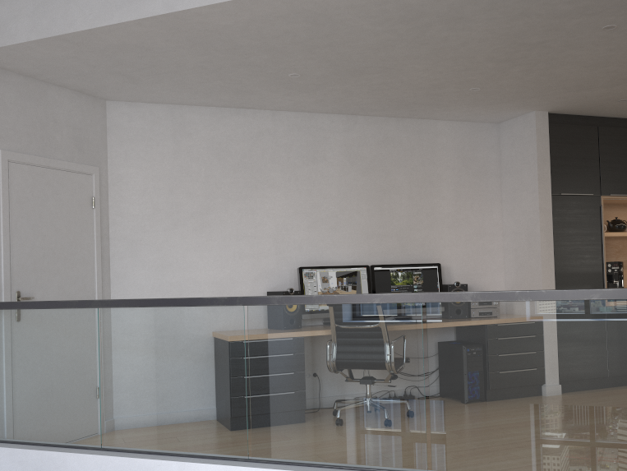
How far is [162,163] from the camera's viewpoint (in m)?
6.24

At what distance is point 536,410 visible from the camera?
10.9 feet

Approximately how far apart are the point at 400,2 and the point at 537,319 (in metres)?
1.91

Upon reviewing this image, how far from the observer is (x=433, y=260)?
708 centimetres

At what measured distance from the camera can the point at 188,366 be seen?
13.6 ft

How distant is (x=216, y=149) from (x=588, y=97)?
3.31m

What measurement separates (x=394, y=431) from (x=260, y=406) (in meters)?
0.77

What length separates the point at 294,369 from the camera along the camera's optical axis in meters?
3.86

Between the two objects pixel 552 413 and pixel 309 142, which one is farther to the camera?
pixel 309 142

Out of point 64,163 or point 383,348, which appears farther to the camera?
point 64,163

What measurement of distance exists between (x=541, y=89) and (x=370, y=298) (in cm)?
327

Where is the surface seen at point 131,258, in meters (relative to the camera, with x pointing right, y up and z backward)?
(-1.51, -0.19, -6.10)

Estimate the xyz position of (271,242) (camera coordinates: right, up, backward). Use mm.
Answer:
(-372, -60, -6524)

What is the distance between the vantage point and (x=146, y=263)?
6.14 m

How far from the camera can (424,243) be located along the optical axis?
7054 mm

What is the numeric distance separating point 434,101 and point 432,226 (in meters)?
1.29

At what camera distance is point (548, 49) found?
4982 millimetres

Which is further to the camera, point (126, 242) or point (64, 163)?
point (126, 242)

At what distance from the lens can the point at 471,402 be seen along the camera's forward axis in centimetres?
346

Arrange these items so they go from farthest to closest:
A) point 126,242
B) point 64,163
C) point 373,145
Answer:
point 373,145, point 126,242, point 64,163

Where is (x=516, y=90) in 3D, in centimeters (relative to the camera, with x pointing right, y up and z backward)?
(170, 122, -607)

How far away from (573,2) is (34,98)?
3.75 metres

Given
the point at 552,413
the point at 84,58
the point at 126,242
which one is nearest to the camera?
the point at 552,413
